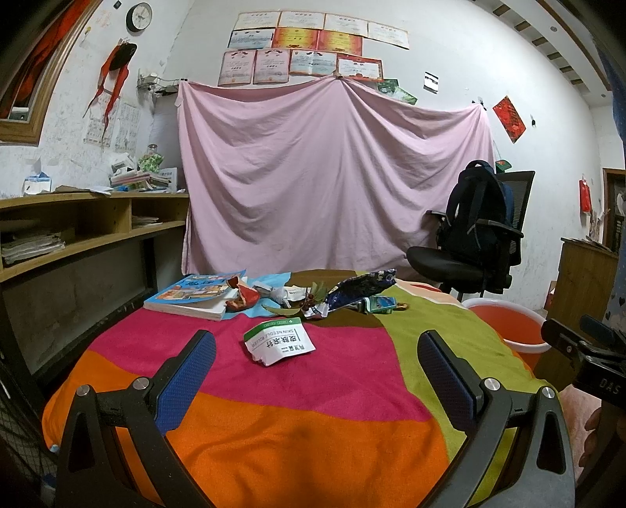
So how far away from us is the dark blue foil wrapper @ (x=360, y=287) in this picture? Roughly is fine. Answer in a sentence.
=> From the lens, the dark blue foil wrapper @ (x=360, y=287) is about 355mm away.
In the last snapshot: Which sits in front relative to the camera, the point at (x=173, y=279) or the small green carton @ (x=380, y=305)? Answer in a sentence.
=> Checking the point at (x=173, y=279) against the small green carton @ (x=380, y=305), the one with less depth is the small green carton @ (x=380, y=305).
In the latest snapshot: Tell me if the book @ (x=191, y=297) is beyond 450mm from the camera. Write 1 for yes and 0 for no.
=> 0
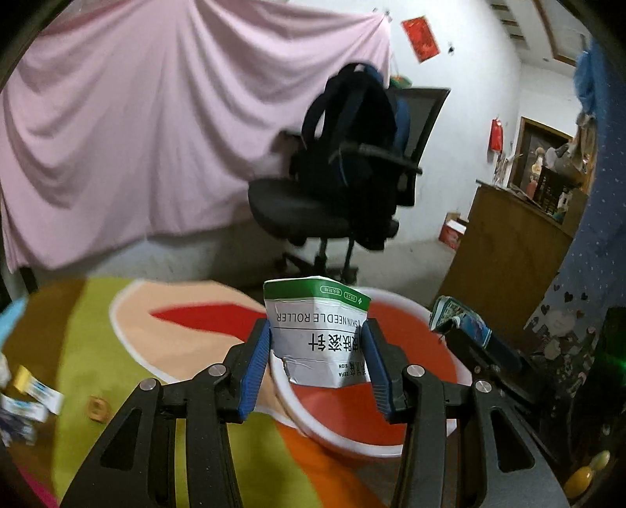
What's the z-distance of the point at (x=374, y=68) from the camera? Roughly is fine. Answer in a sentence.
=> In this image, the depth of the point at (x=374, y=68) is roughly 462mm.
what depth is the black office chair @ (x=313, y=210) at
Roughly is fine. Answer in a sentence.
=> The z-distance from the camera to the black office chair @ (x=313, y=210) is 619mm.
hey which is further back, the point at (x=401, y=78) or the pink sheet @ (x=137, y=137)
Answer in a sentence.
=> For the point at (x=401, y=78) versus the pink sheet @ (x=137, y=137), the deeper object is the point at (x=401, y=78).
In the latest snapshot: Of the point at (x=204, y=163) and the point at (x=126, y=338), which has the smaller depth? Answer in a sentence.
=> Between the point at (x=204, y=163) and the point at (x=126, y=338), the one closer to the camera is the point at (x=126, y=338).
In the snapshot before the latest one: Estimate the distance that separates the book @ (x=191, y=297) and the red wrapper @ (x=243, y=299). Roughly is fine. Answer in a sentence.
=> The estimated distance from the red wrapper @ (x=243, y=299) to the book @ (x=191, y=297) is 91mm.
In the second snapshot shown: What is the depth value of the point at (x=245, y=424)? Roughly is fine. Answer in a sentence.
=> The z-distance from the camera to the point at (x=245, y=424) is 147mm.
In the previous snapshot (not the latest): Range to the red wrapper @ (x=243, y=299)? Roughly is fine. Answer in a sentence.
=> The z-distance from the camera to the red wrapper @ (x=243, y=299) is 334mm.
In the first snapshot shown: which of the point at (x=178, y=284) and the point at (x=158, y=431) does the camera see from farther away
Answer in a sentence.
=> Of the point at (x=178, y=284) and the point at (x=158, y=431), the one sitting further away is the point at (x=178, y=284).
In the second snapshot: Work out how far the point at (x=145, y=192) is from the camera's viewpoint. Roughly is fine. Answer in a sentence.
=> Looking through the camera, the point at (x=145, y=192) is about 726mm away.
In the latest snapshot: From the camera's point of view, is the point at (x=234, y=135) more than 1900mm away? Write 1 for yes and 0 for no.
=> 0
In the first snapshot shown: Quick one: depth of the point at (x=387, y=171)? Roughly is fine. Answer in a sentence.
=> The point at (x=387, y=171) appears at a camera distance of 1174mm.
